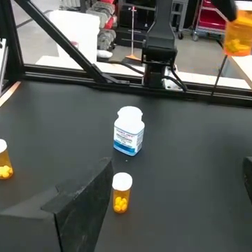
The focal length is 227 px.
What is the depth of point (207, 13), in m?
4.023
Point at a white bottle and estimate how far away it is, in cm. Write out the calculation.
Location: (128, 131)
Endpoints: (125, 154), (132, 106)
Size in the image = sqrt((132 - 125)**2 + (154 - 106)**2) = 49 px
Real size ~ 9.1 cm
Distance from the camera = focal length * real size / size in the image = 227 * 9.1 / 49 = 42.2 cm
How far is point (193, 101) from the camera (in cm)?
63.2
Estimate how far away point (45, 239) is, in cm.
5.3
